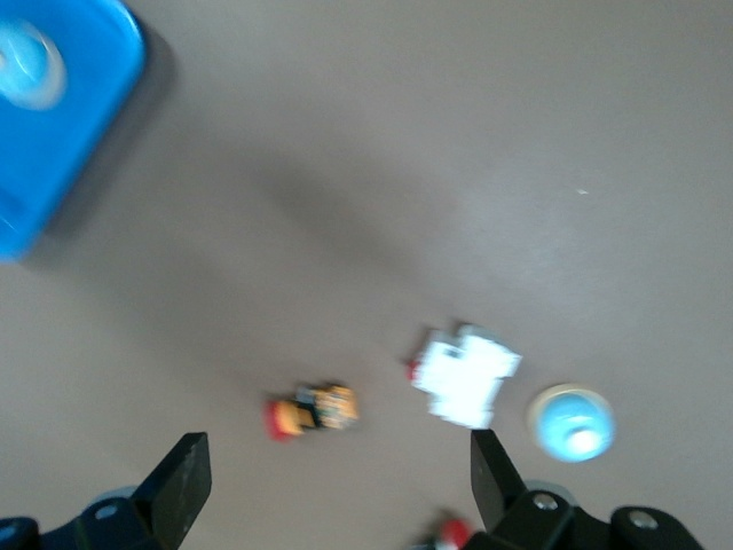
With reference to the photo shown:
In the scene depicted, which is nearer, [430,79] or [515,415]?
[430,79]

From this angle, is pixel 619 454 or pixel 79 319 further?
pixel 79 319

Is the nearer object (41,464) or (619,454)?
(619,454)

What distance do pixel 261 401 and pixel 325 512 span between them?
13.3 centimetres

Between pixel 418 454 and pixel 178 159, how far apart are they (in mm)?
356

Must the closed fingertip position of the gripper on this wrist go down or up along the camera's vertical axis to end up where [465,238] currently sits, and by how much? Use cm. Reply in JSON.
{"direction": "up", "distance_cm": 9.3}

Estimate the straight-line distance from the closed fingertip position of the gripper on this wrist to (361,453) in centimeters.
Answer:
29.1

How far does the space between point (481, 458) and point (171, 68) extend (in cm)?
40.7

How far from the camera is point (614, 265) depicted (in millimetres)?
374

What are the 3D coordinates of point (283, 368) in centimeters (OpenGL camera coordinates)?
(-8.2, -8.8, -42.6)

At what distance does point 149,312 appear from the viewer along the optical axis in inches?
17.02

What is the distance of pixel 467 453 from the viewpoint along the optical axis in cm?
42.0

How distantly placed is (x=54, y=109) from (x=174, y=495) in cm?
42.6

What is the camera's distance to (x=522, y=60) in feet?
1.16

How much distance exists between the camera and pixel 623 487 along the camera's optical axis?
0.41 metres

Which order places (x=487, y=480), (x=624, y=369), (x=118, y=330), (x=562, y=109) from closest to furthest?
(x=487, y=480), (x=562, y=109), (x=624, y=369), (x=118, y=330)

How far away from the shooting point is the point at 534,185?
0.37 m

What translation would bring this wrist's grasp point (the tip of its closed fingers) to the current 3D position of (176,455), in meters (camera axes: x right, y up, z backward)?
(-0.046, 0.007, 0.034)

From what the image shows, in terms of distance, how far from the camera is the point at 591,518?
10.6cm

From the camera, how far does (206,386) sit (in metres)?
0.44

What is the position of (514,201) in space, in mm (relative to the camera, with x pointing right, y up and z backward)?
(123, 64, -375)

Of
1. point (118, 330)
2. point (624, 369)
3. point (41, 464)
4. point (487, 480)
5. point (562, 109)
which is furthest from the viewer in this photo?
point (41, 464)

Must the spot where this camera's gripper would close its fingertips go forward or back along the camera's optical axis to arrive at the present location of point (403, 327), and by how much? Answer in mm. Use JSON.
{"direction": "forward", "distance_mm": 242}

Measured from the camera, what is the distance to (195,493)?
137 millimetres

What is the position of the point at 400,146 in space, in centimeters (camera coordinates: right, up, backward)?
(2.7, 11.1, -37.7)

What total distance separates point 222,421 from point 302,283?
0.17 meters

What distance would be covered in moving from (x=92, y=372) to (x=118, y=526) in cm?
42.4
